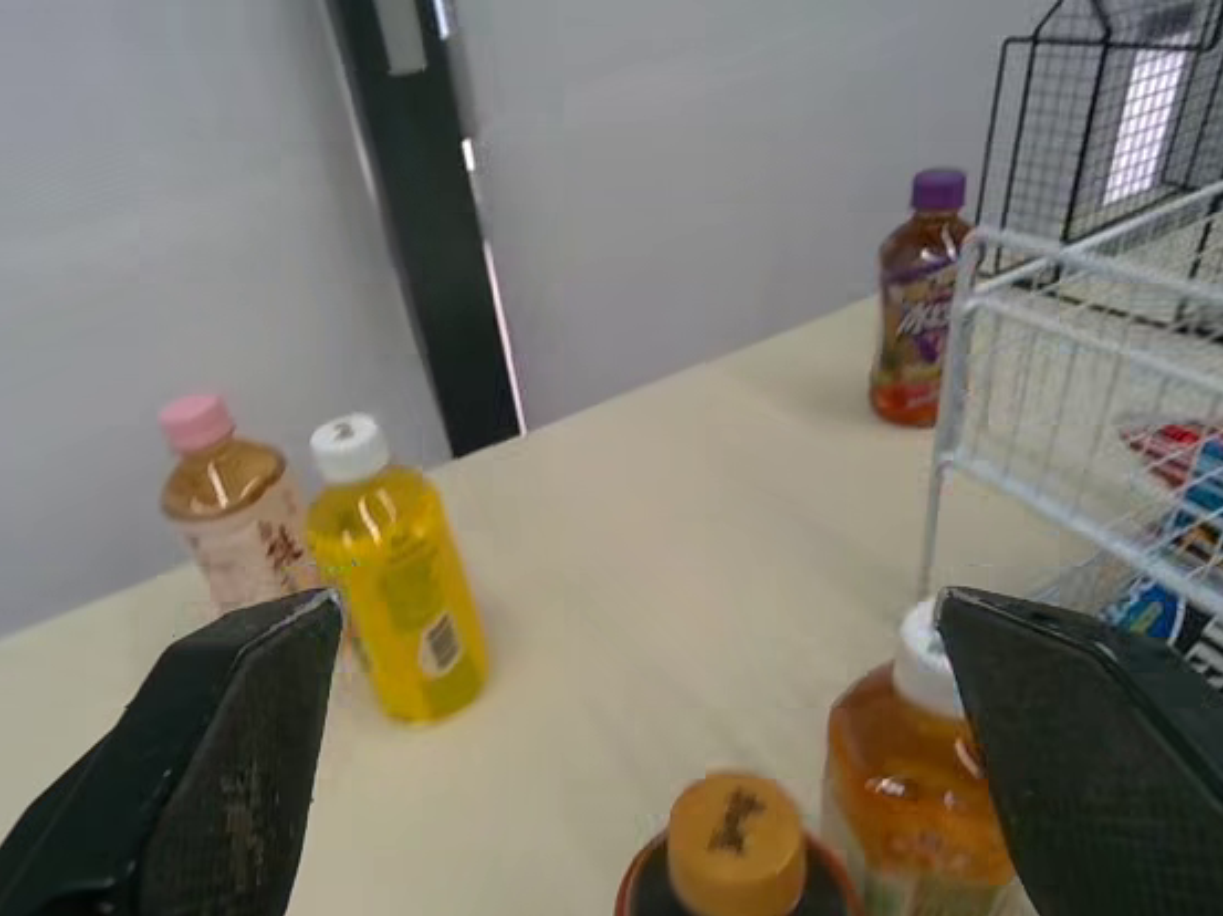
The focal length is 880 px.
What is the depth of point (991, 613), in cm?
9.1
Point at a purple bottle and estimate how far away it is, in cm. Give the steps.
Pixel: (918, 302)
Edges: (891, 424), (939, 169)
Size in pixels = √((939 - 891)² + (424 - 169)²) = 259 px
Actual size ≈ 15.7 cm
Distance from the camera = focal length · actual size / size in pixels = 880 · 15.7 / 259 = 53.3 cm
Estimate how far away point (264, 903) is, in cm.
7.4
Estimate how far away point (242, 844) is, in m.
0.070
